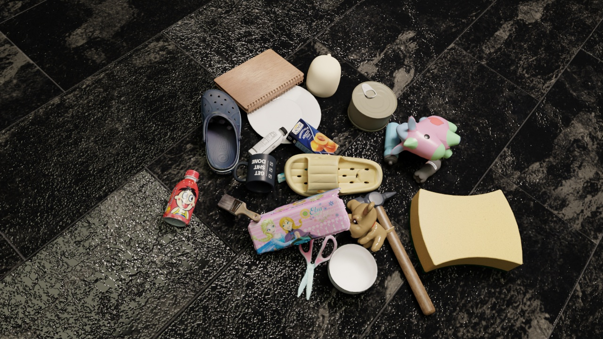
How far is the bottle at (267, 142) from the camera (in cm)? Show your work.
Edges: (251, 154), (284, 127)
Physical size ≈ 11.4 cm
Size in the image = √((284 - 251)² + (154 - 127)²) = 43 px
Focal length ≈ 430 px
Depth = focal length · physical size / size in the image = 430 · 11.4 / 43 = 114.0 cm
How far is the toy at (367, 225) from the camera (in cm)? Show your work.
Edges: (372, 201), (372, 251)
Physical size ≈ 11.8 cm
Size in the image = 251 - 201 = 50 px
Depth = focal length · physical size / size in the image = 430 · 11.8 / 50 = 101.5 cm
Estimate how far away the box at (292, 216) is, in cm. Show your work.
Edges: (250, 237), (345, 208)
Physical size ≈ 23.5 cm
Size in the image = √((345 - 250)² + (237 - 208)²) = 99 px
Depth = focal length · physical size / size in the image = 430 · 23.5 / 99 = 102.1 cm
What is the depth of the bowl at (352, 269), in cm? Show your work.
Edges: (352, 243), (352, 294)
Physical size ≈ 11.7 cm
Size in the image = 294 - 243 = 51 px
Depth = focal length · physical size / size in the image = 430 · 11.7 / 51 = 98.6 cm
